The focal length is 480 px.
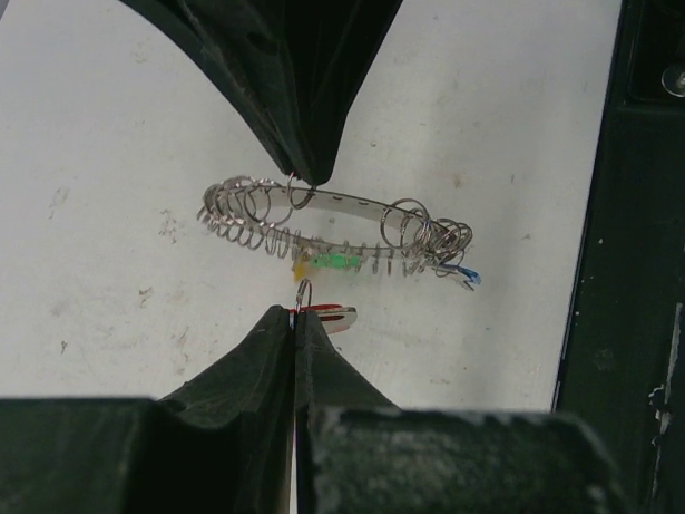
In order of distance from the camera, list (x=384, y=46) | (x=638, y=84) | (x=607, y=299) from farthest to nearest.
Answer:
(x=384, y=46), (x=638, y=84), (x=607, y=299)

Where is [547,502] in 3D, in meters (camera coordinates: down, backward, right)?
(0.015, -0.030, 0.012)

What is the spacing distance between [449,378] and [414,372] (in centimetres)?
2.6

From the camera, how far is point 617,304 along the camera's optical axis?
0.356 metres

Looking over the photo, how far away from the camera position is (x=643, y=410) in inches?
13.17

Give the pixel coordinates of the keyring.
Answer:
(349, 201)

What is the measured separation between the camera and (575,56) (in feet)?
1.361

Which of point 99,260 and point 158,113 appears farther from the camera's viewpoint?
point 158,113

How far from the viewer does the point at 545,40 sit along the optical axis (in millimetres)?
425

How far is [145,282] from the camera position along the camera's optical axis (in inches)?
17.37

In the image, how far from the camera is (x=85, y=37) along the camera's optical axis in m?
0.548

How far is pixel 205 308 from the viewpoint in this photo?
0.421 metres

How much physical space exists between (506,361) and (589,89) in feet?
0.760

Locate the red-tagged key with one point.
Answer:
(329, 312)

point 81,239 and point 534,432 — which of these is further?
point 81,239

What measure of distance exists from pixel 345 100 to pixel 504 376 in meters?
0.258

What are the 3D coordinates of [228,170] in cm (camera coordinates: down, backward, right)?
(-8.3, -45.5, -10.9)

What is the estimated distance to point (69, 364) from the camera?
43.5 cm

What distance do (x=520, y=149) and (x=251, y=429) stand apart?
388 mm
